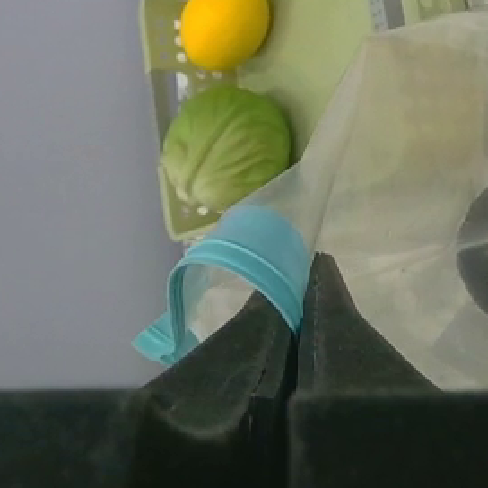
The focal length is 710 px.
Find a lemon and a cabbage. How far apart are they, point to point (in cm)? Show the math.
Lemon: at (226, 13), depth: about 53.5 cm
Cabbage: at (230, 139), depth: about 51.3 cm
Offset across the image: about 9.7 cm
Depth offset = 53.5 - 51.3 = 2.2 cm
Total distance = sqrt(offset across the image^2 + depth offset^2) = sqrt(9.7^2 + 2.2^2) = 9.9 cm
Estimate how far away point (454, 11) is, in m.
0.406
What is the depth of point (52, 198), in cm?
70.9
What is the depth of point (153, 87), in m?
0.583
